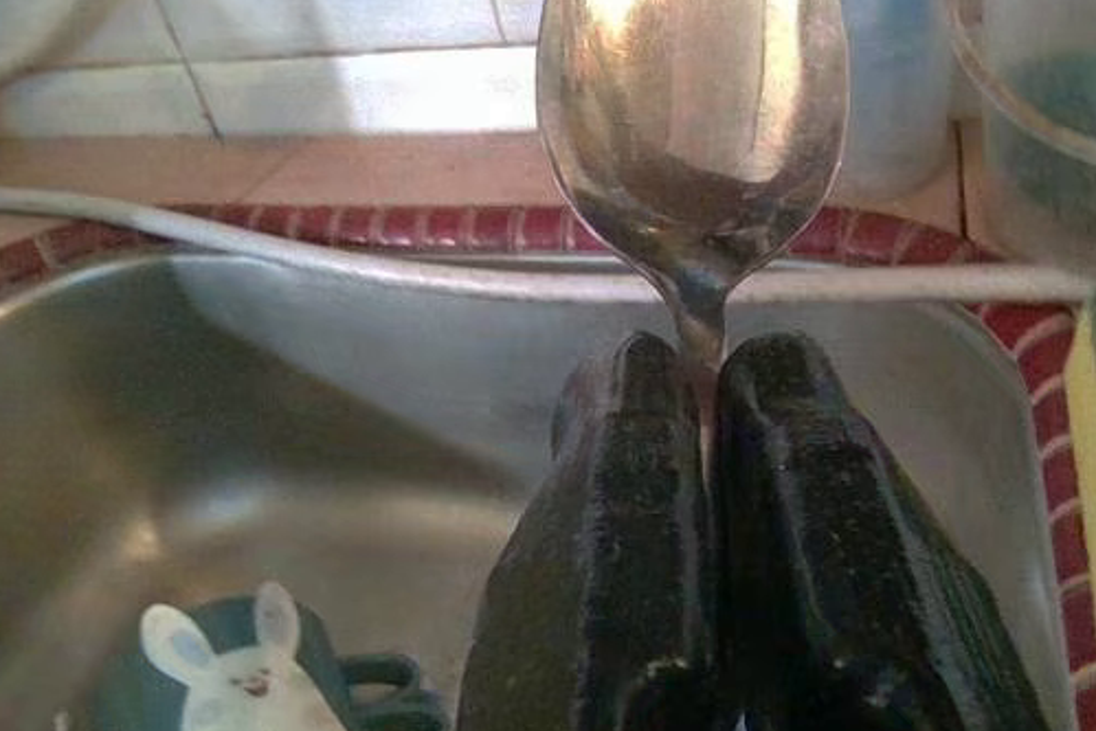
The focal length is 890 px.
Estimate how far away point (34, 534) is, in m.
0.365
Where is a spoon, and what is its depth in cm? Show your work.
Pixel: (690, 51)
Edges: (541, 129), (844, 129)
Span in the image = 844 − 541 = 303 px
Physical span ≈ 4.0 cm
Distance = focal length × physical span ÷ span in the image = 890 × 4.0 ÷ 303 = 11.7 cm
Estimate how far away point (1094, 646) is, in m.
0.157
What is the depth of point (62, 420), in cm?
36.5
